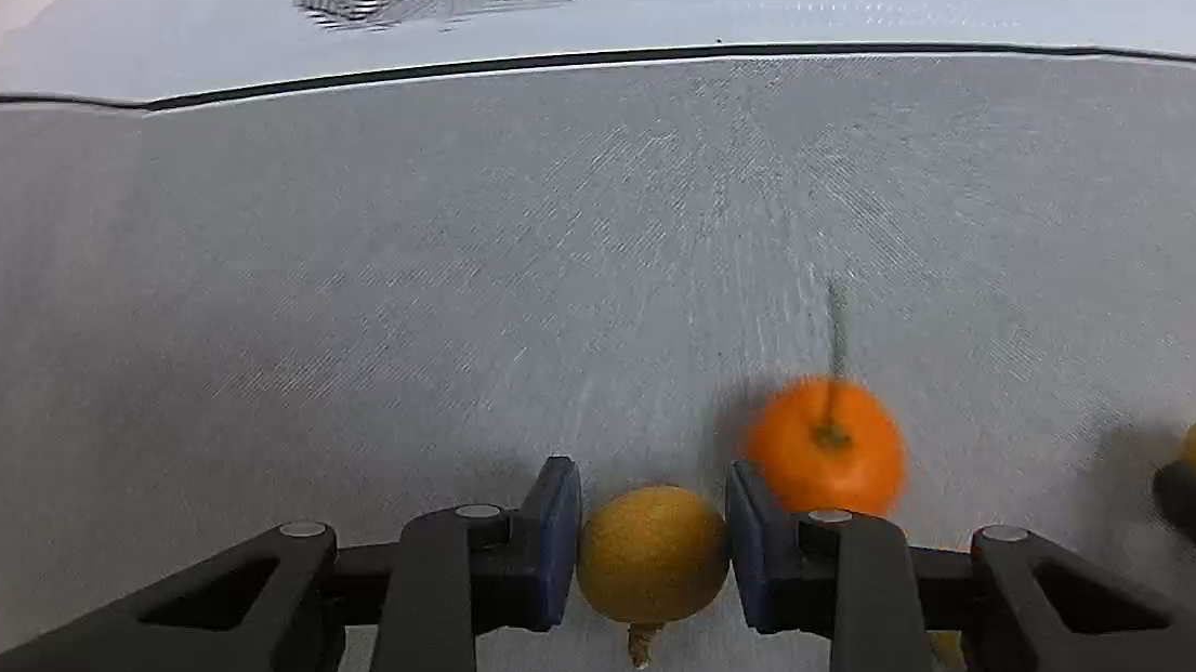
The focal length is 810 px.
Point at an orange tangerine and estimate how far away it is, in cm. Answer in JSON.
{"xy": [823, 447], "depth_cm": 17.4}
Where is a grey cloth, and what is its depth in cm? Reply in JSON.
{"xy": [353, 338], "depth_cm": 20.7}
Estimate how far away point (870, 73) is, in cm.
25.6
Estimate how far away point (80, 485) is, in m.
0.178
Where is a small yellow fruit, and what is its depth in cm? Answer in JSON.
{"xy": [651, 569], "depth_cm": 12.9}
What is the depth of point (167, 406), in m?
0.192
